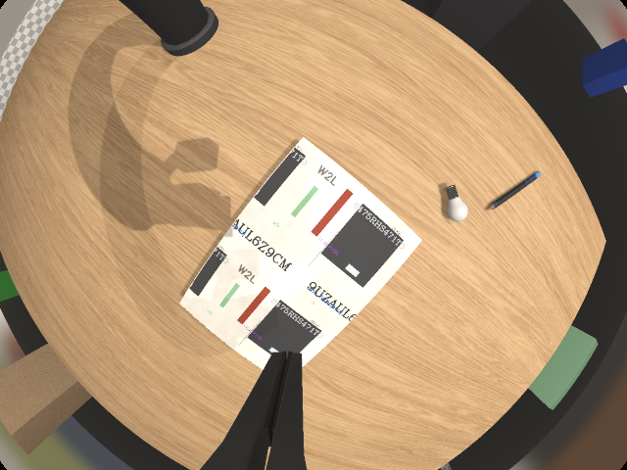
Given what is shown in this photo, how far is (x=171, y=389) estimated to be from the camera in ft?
0.981

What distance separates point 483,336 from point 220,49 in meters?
0.552

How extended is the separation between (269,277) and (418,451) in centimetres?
46.6

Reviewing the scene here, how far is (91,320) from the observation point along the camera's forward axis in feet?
0.960

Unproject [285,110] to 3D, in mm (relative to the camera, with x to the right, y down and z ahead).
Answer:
(-32, -143, 249)

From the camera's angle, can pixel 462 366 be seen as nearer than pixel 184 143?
No

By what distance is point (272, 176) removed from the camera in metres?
0.234

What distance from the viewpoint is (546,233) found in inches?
9.99

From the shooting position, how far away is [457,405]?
0.290m

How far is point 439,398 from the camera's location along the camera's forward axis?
0.942 ft

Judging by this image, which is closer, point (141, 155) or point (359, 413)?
point (141, 155)

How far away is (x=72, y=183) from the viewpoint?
0.870ft

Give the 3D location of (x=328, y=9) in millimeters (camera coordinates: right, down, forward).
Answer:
(21, -313, 229)

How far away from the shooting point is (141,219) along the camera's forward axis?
0.878 ft

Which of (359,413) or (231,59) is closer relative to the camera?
(231,59)

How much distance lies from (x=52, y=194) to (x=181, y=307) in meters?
0.386

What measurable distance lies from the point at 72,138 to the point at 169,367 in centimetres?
44.4
